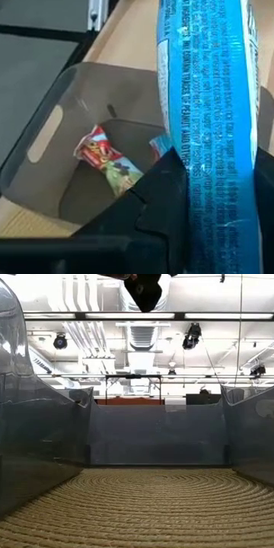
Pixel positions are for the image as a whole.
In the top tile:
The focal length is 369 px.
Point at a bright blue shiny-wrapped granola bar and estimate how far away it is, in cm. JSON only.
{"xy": [210, 80], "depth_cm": 8.9}
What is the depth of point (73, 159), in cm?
36.7
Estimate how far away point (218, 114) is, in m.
0.087
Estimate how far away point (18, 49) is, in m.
1.795
